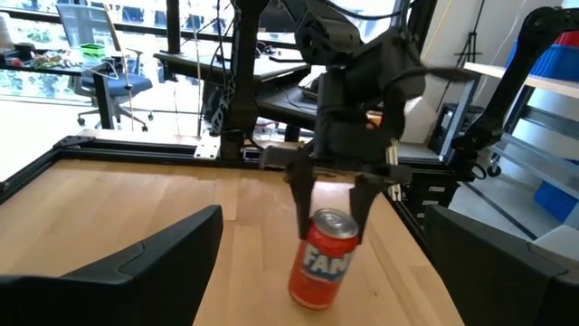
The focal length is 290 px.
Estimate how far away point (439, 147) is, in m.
3.168
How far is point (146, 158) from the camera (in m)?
0.649
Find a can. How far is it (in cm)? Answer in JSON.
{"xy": [324, 254], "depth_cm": 33.1}
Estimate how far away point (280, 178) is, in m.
0.666
